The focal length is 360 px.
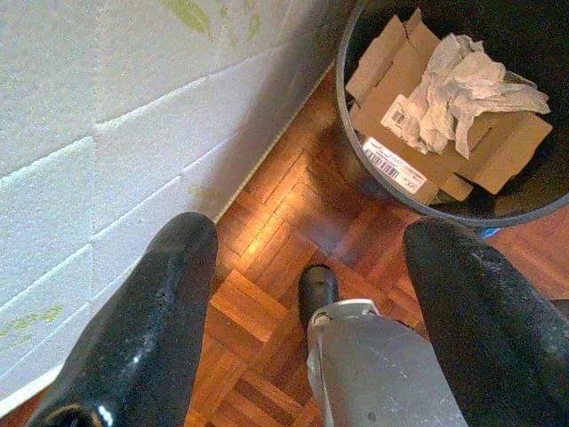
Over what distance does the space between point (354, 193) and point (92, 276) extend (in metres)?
0.448

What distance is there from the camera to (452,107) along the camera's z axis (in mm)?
493

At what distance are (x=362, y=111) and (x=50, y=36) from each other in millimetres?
405

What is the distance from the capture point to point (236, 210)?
66.1 centimetres

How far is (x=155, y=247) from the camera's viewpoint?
7.8 cm

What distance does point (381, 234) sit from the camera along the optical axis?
2.137 ft

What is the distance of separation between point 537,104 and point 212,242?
0.501 m

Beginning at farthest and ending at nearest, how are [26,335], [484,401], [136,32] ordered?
[26,335]
[136,32]
[484,401]

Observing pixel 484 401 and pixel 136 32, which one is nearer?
pixel 484 401

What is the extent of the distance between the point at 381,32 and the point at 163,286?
480 millimetres

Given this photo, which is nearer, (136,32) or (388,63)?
(136,32)

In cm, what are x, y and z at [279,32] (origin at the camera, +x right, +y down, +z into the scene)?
(-0.6, -17.1, 34.2)

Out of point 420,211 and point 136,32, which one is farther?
point 420,211

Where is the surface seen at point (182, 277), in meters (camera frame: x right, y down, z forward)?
(-0.020, 0.013, 0.071)

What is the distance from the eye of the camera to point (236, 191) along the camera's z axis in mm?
638

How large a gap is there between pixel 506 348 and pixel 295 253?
0.596 meters

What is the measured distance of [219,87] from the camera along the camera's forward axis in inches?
12.19

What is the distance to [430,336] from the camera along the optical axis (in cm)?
9.0

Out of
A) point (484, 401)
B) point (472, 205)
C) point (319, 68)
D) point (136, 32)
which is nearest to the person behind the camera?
point (484, 401)

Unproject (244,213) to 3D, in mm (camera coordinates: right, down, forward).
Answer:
(-77, 5, 660)

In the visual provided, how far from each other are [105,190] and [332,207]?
0.450m

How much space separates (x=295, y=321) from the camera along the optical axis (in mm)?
646

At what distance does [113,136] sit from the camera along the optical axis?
226 millimetres
